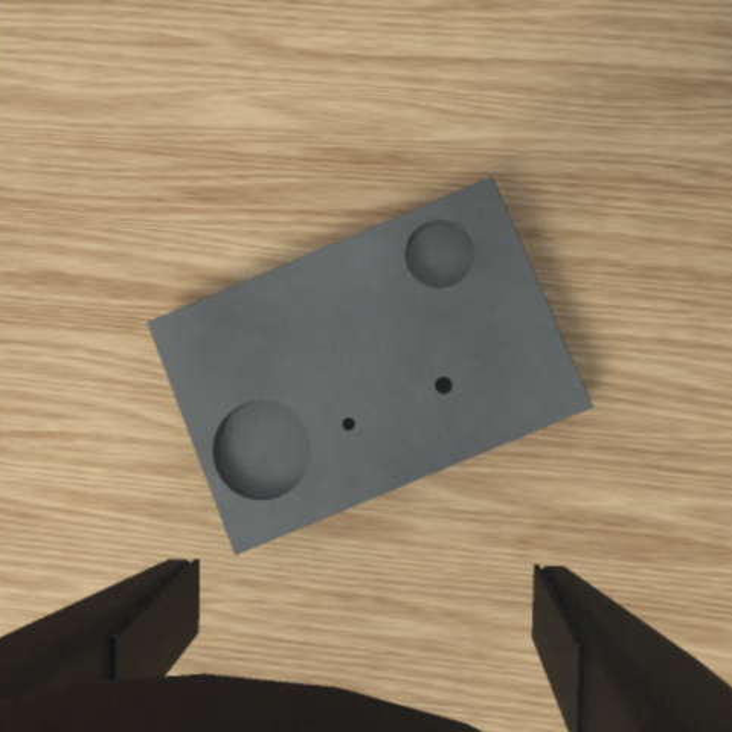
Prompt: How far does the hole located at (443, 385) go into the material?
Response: approx. 12 millimetres

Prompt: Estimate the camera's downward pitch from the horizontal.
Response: approx. 81 degrees

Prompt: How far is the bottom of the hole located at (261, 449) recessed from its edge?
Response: approx. 6 millimetres

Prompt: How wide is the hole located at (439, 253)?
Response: approx. 27 millimetres

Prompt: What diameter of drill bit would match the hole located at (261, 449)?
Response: approx. 38 millimetres

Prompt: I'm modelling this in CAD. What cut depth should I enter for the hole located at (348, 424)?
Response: approx. 9 millimetres

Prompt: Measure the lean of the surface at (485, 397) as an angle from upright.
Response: approx. 90 degrees

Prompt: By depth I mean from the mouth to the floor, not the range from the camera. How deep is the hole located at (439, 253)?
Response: approx. 7 millimetres

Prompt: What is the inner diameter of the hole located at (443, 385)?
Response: approx. 7 millimetres

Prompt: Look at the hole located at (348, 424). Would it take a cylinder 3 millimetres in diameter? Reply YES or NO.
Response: YES

